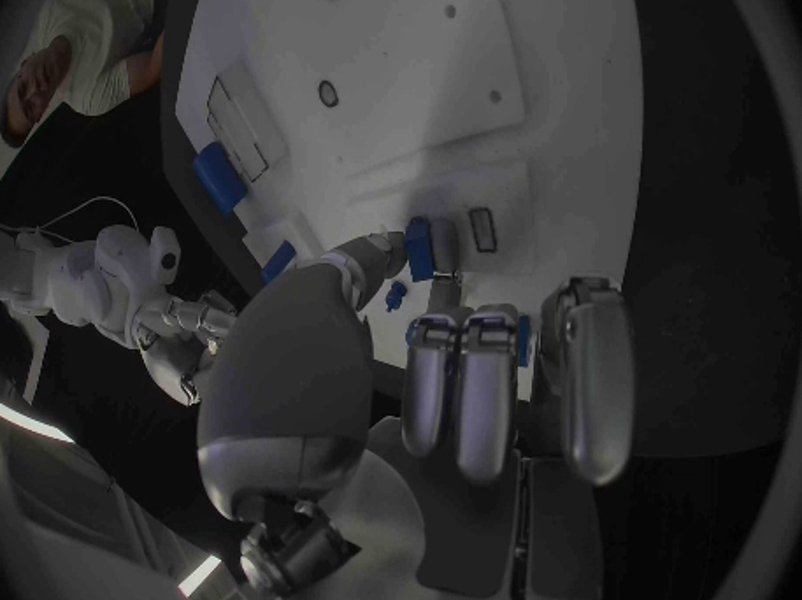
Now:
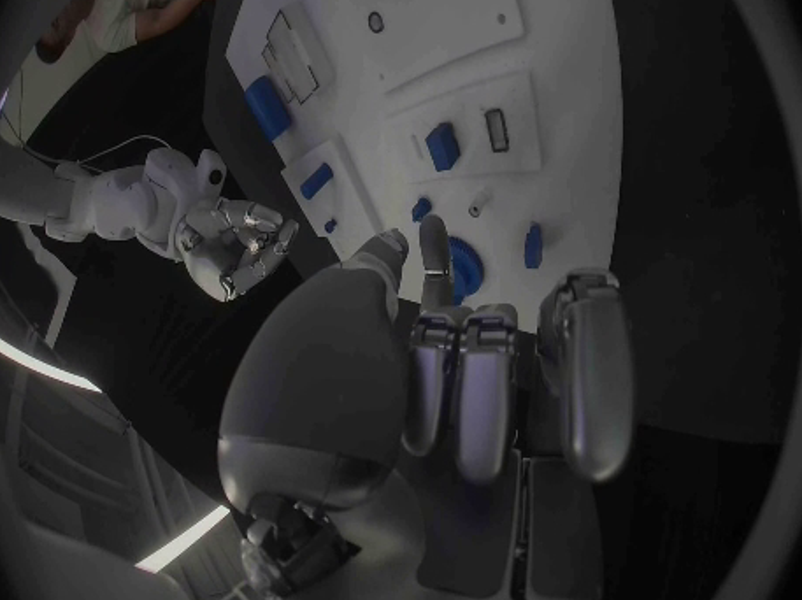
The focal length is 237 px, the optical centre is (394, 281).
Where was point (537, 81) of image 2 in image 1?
[536, 172]
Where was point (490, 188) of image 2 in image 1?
[473, 281]
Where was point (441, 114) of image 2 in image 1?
[415, 207]
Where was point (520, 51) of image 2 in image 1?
[516, 135]
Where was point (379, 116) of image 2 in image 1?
[342, 199]
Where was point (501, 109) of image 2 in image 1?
[489, 208]
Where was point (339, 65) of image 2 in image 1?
[291, 138]
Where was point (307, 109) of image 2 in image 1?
[261, 185]
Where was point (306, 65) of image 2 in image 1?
[251, 142]
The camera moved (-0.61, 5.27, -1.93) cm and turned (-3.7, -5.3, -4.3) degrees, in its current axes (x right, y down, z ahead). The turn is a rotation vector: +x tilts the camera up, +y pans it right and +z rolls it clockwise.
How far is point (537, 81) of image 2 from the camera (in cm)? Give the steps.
Match in image 1: (536, 172)
Lens distortion: too large to triangulate
Depth by eye ≈ 10.4 cm
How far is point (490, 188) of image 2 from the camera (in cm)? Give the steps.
Match in image 1: (473, 281)
Lens distortion: too large to triangulate
Depth by eye ≈ 17.1 cm
